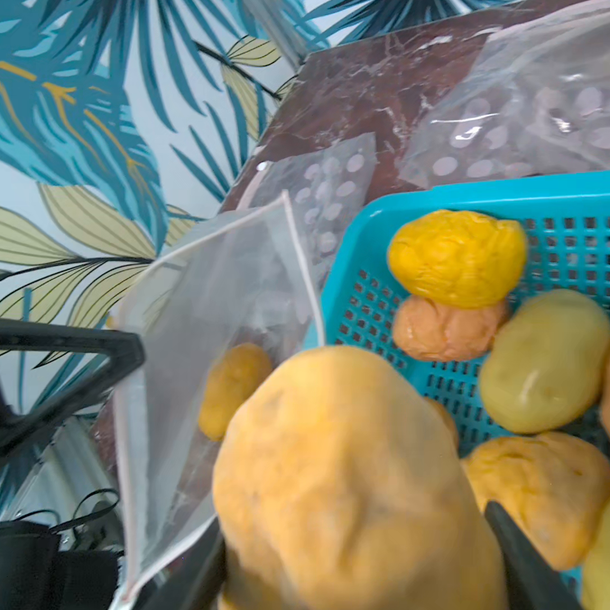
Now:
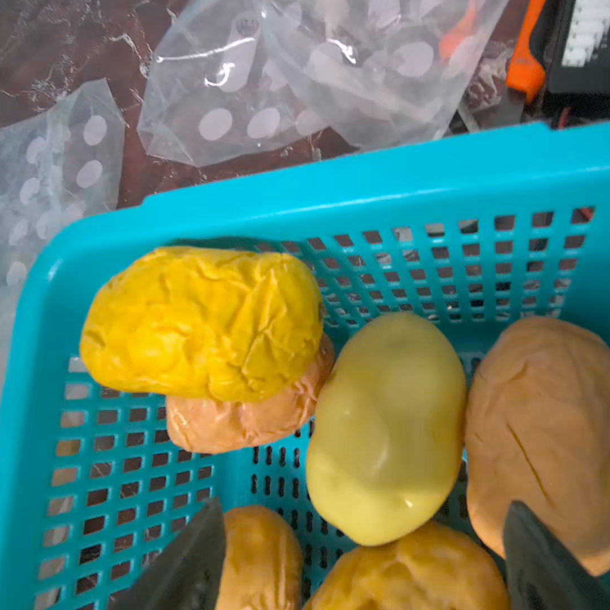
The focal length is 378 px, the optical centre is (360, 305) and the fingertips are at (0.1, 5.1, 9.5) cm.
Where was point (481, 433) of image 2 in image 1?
out of view
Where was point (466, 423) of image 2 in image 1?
[609, 361]
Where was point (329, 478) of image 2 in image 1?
[500, 374]
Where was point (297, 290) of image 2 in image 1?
[520, 240]
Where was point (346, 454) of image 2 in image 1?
[515, 361]
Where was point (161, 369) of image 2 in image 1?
[437, 263]
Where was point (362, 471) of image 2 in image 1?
[525, 373]
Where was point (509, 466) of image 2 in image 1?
out of view
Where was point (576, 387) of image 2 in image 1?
out of view
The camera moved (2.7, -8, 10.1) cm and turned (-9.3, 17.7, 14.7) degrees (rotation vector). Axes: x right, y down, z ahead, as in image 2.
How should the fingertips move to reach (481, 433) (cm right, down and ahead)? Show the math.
Same point in image 1: out of view, so can't triangulate
Depth ~ 13.8 cm
Right of the camera ~ 4.4 cm
Down from the camera ~ 4.4 cm
From the fingertips = (right, down, depth) - fingertips = (4.4, 4.4, 13.8) - (0.1, 5.1, 9.5) = (4.3, -0.7, 4.3) cm
Would the fingertips close on that exact spot? no
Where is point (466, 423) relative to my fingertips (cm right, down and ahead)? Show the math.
Same point in image 1: (609, 361)
Lens distortion: small
Corrected for the turn = (609, 361) rotated by (9.3, -17.7, -14.7) degrees = (465, 254)
Shift in y = 254 - 423 = -169 px
Pixels from centre = 254 - 305 = -51 px
Depth = (focal length * move down - pixels from centre * move ahead) / shift = (378 * (-8) - (-51) * 10.1) / (-169) = (-3024 - (-515.1)) / (-169) = -2508.9 / (-169) = 14.8 cm
Right of the camera ~ 4.2 cm
Down from the camera ~ 4.3 cm
From the fingertips = (right, down, depth) - fingertips = (4.2, 4.3, 14.8) - (0.1, 5.1, 9.5) = (4.1, -0.8, 5.3) cm
Would the fingertips close on that exact spot? no
